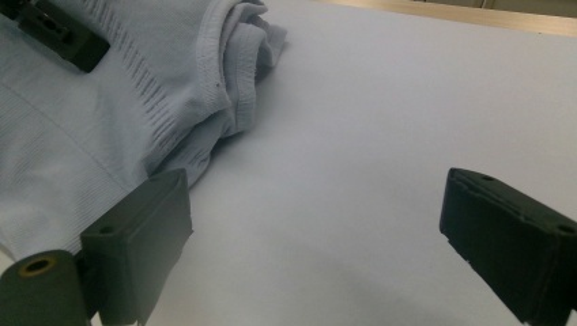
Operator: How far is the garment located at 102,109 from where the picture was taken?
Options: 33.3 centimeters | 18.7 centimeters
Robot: 18.7 centimeters
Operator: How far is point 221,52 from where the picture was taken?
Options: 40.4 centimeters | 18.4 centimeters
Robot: 18.4 centimeters
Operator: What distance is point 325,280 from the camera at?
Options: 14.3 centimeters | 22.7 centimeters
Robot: 14.3 centimeters
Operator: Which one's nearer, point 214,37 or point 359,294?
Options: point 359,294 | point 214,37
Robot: point 359,294
